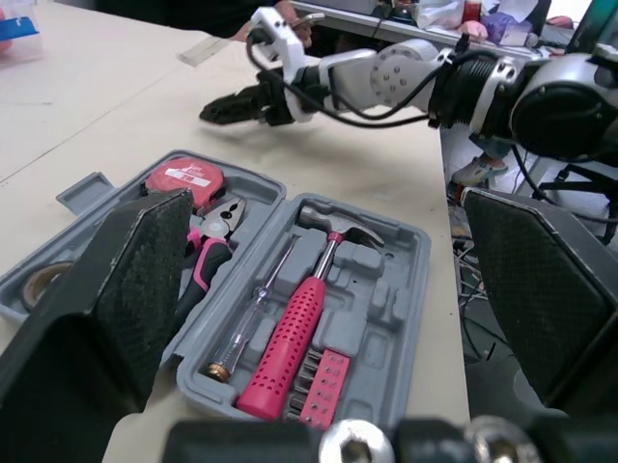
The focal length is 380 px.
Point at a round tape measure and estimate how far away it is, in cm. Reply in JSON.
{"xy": [183, 177], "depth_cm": 32.5}
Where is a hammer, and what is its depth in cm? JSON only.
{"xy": [290, 333], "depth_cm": 22.4}
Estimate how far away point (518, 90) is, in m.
0.306
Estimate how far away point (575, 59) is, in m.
0.282
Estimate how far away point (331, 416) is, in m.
0.191
